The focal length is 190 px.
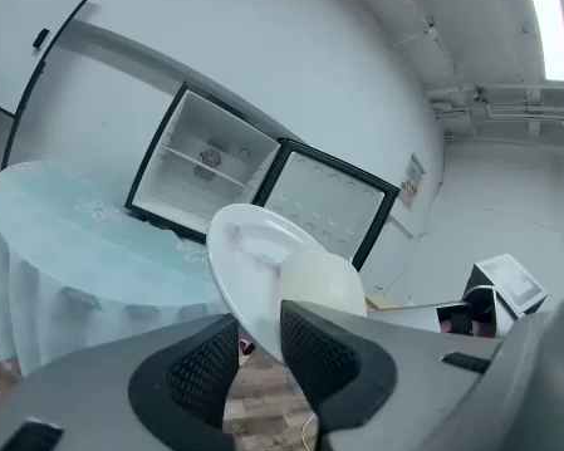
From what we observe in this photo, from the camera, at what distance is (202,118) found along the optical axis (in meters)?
0.647

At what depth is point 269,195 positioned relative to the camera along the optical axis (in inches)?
24.70

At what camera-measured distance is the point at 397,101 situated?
1608 millimetres

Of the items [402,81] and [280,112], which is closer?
[280,112]

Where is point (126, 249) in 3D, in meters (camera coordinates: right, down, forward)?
(-0.365, 0.063, 0.365)

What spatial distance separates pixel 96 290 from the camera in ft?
0.721

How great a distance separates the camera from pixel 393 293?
2449mm

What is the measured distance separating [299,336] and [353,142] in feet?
5.454

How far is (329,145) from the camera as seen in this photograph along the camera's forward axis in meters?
1.355

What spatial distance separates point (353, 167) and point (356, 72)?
4.554 ft

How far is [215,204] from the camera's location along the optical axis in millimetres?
803

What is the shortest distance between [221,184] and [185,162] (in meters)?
0.182

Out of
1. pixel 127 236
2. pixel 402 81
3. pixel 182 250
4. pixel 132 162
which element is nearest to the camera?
pixel 127 236

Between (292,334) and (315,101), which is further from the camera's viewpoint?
(315,101)

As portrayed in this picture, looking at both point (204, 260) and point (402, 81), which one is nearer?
point (204, 260)

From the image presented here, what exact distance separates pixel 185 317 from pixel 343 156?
1500 mm

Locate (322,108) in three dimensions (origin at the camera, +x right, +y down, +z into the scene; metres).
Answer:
(0.309, -0.852, 1.243)

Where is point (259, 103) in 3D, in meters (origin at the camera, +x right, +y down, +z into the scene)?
(-0.130, -0.756, 1.036)

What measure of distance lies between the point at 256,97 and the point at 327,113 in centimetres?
55.9

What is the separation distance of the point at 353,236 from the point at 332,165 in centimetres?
23.8

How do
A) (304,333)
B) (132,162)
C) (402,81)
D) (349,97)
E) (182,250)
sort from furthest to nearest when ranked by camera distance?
(402,81) → (349,97) → (132,162) → (182,250) → (304,333)

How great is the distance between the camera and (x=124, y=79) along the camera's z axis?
72.0 cm

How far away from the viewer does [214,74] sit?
864 mm
